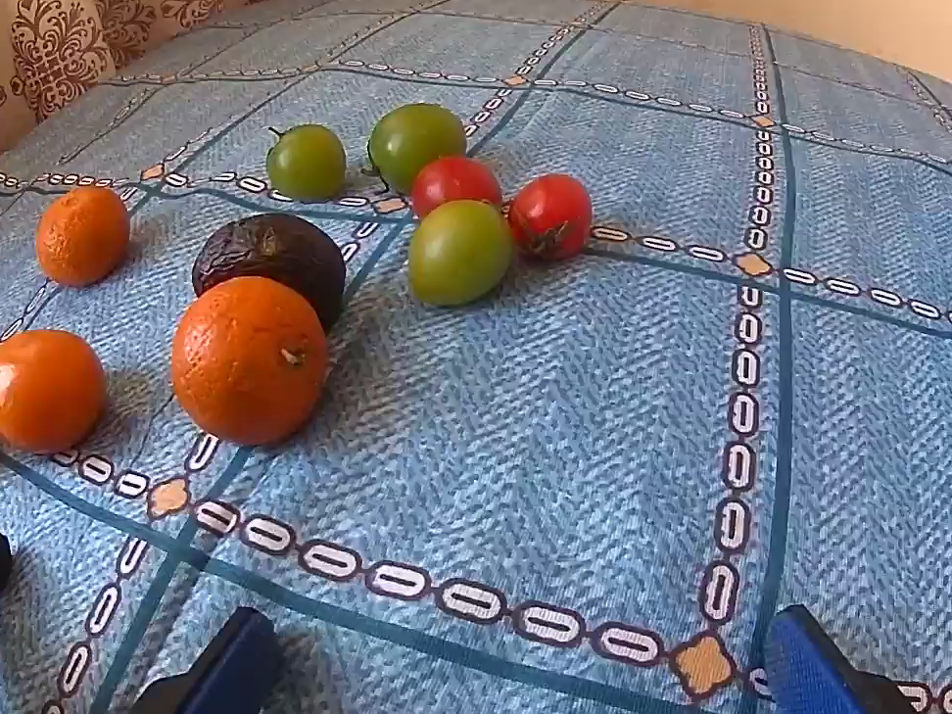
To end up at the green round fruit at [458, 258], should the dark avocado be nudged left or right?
right

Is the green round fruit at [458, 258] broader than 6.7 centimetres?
nope

